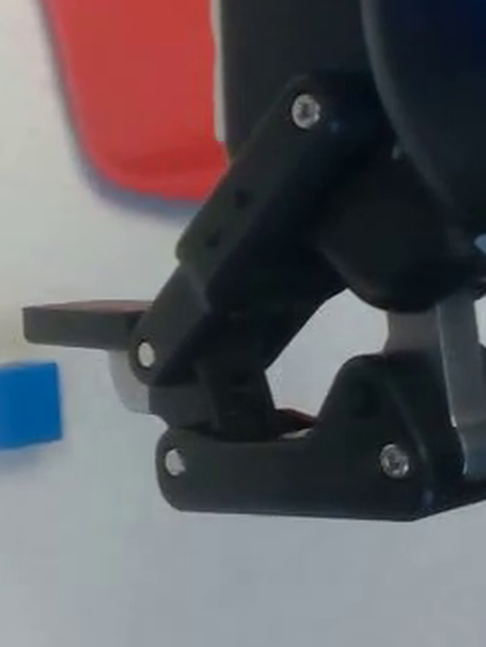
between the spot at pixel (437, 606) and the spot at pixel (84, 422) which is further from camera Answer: The spot at pixel (437, 606)
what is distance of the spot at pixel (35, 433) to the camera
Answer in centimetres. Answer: About 45 centimeters
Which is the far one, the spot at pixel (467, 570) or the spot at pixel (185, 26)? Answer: The spot at pixel (467, 570)
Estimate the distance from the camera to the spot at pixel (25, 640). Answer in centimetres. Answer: About 48 centimeters
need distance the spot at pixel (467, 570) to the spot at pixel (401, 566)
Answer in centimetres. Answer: About 5 centimeters
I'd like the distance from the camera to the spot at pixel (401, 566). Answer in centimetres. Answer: About 62 centimeters
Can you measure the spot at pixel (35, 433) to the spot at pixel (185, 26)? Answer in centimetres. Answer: About 20 centimeters
